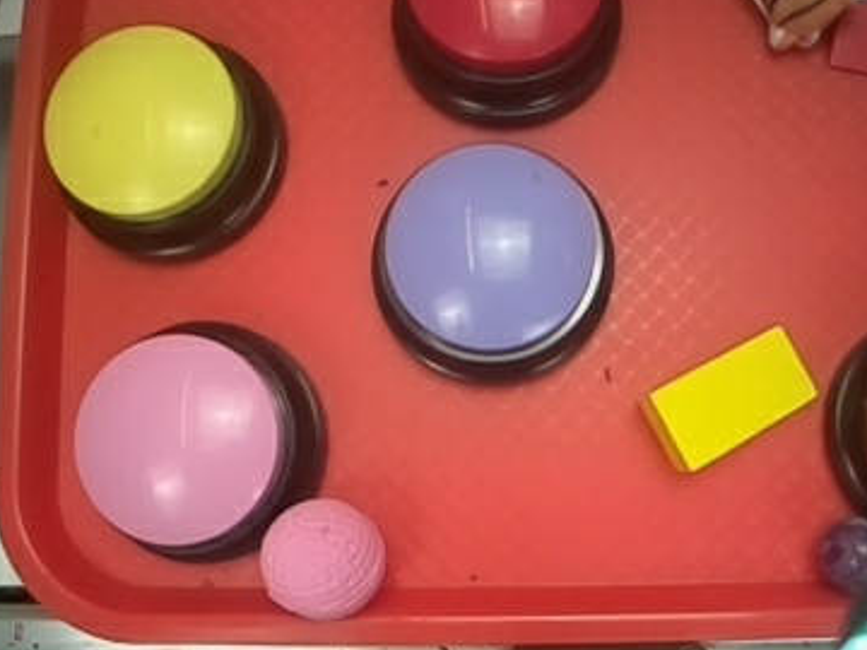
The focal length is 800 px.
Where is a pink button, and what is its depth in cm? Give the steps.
Location: (186, 441)
Endpoints: (186, 333), (186, 557)
Size in the image = 557 − 333 = 224 px
Actual size ≈ 7.3 cm
Depth = focal length × actual size / size in the image = 800 × 7.3 / 224 = 26.1 cm
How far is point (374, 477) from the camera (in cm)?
28.6
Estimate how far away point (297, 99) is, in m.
0.293
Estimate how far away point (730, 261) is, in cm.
29.3
